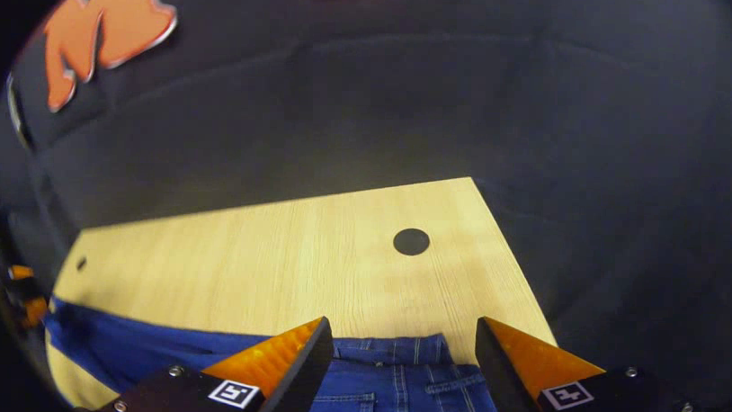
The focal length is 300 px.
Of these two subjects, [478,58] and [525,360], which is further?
[478,58]

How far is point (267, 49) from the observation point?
31.8 centimetres

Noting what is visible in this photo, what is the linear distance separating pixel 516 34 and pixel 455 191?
321mm

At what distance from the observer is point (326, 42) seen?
315 millimetres

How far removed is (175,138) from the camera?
438 mm

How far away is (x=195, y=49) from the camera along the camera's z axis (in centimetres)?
30.7

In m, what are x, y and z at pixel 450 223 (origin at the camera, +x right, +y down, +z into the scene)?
(0.135, 0.032, 0.448)

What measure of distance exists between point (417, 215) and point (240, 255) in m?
0.32

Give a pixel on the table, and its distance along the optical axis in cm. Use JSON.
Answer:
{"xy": [273, 262], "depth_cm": 45.0}

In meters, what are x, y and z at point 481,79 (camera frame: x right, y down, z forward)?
(0.157, -0.202, 0.344)

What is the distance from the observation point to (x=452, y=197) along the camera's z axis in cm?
49.3

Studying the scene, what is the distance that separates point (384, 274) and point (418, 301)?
6.8cm

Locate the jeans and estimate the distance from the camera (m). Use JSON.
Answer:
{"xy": [399, 406], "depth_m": 0.234}

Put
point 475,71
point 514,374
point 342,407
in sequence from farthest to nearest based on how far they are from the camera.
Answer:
point 475,71
point 342,407
point 514,374

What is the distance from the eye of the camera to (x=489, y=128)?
40.6cm

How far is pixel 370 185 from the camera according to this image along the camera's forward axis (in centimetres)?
53.2

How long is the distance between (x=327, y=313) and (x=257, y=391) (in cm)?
29.6

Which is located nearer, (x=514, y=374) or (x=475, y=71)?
(x=514, y=374)

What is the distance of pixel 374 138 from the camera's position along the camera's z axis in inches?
17.58
